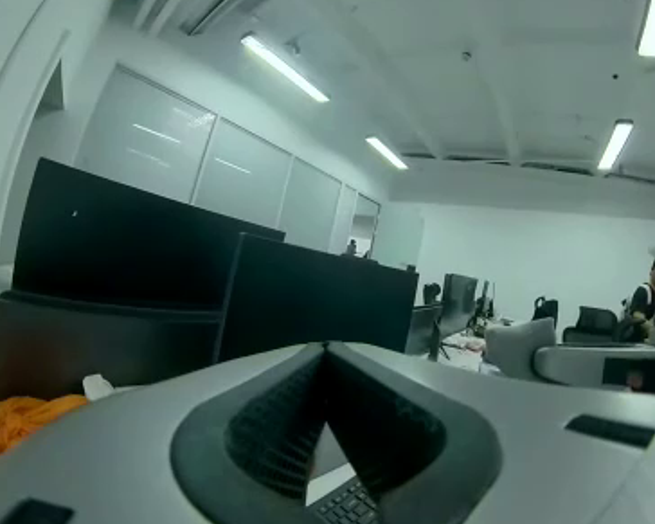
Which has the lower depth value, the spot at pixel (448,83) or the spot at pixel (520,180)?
The nearer one is the spot at pixel (448,83).

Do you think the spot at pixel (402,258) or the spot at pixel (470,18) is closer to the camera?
The spot at pixel (470,18) is the nearer one.

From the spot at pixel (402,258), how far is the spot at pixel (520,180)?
2.7 metres or so.

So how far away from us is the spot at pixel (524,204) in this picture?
The depth is 4.2 metres.

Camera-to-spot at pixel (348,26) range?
2.2 metres, roughly.

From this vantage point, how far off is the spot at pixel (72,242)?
Somewhere near 0.4 metres.

